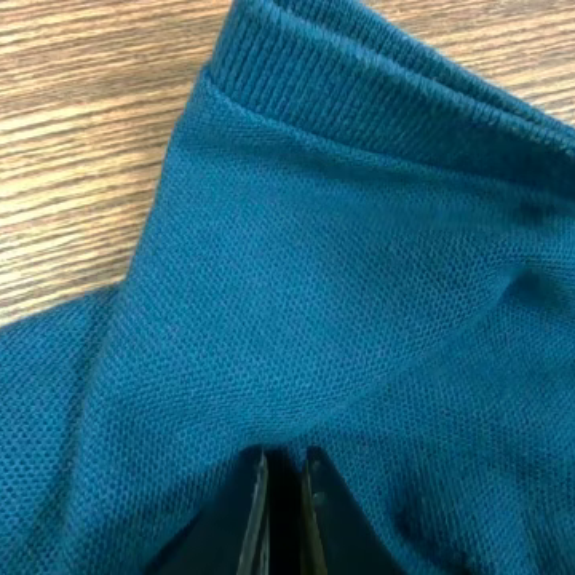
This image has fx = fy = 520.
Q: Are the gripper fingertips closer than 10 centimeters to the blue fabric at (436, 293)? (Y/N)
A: Y.
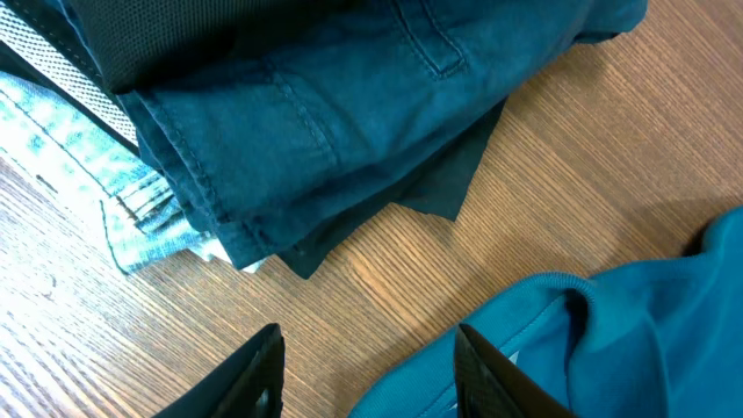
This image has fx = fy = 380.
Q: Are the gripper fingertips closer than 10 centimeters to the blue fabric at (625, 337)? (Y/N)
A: N.
